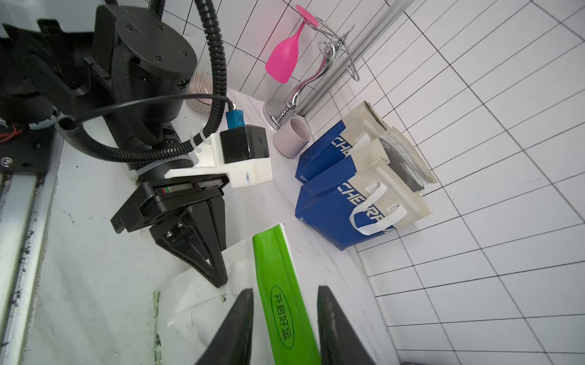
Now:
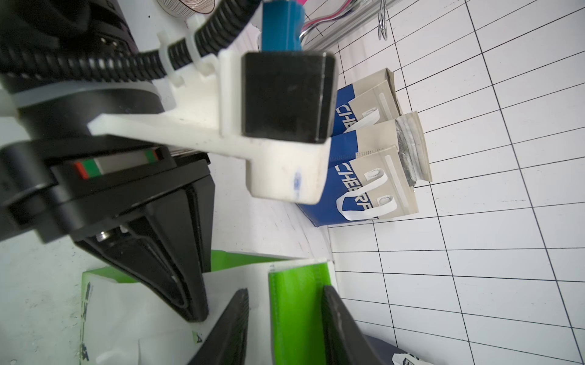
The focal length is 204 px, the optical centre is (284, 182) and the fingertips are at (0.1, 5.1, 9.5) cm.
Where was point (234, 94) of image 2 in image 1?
[215, 147]
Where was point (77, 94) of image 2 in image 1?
[159, 165]
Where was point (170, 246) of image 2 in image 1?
[201, 231]
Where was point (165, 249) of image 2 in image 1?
[199, 232]
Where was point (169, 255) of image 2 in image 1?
[201, 236]
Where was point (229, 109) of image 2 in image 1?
[214, 154]
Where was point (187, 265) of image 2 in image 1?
[211, 244]
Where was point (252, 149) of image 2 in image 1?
[227, 168]
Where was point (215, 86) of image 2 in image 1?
[212, 148]
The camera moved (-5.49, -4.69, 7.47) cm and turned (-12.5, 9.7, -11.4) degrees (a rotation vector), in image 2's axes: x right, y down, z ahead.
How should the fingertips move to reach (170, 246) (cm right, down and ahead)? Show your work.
Same point in image 1: (201, 231)
Lens distortion: small
With the camera's turn undone = (201, 231) rotated by (12.5, -9.7, 11.4) degrees = (155, 166)
Shift in y = 166 - 246 = -80 px
Pixels from centre = 166 - 182 = -16 px
Depth = (focal length · move down - pixels from centre · move ahead) / shift = (204 · (-4.69) - (-16) · 7.47) / (-80) = (-956.76 - (-119.52)) / (-80) = -837.24 / (-80) = 10.5 cm
Right of the camera ≈ -5.8 cm
Down from the camera ≈ 3.1 cm
From the fingertips = (right, down, depth) - fingertips = (-5.8, 3.1, 10.5) - (0.1, 5.1, 9.5) = (-5.9, -2.0, 1.0) cm
Between the fingers? no
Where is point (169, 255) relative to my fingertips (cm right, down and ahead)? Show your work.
Same point in image 1: (201, 236)
Lens distortion: small
With the camera's turn undone = (201, 236) rotated by (12.5, -9.7, 11.4) degrees = (155, 171)
Shift in y = 171 - 255 = -84 px
Pixels from centre = 171 - 182 = -11 px
Depth = (focal length · move down - pixels from centre · move ahead) / shift = (204 · (-4.69) - (-11) · 7.47) / (-84) = (-956.76 - (-82.17)) / (-84) = -874.59 / (-84) = 10.4 cm
Right of the camera ≈ -5.8 cm
Down from the camera ≈ 3.5 cm
From the fingertips = (right, down, depth) - fingertips = (-5.8, 3.5, 10.4) - (0.1, 5.1, 9.5) = (-5.9, -1.6, 0.9) cm
Between the fingers? no
